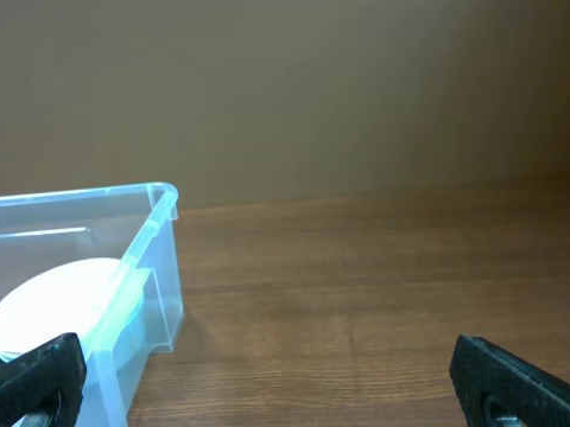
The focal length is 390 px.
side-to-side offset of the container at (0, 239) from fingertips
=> left: 28.5 centimeters
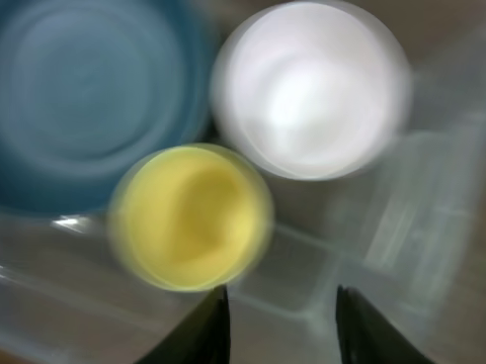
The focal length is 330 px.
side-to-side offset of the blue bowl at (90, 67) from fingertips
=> left: 15.6 centimeters
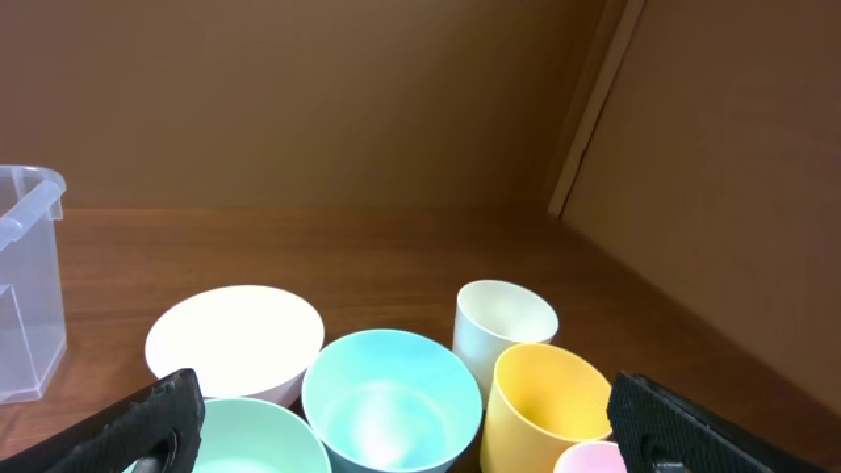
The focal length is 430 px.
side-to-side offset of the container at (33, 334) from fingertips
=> left: 25.1 centimeters
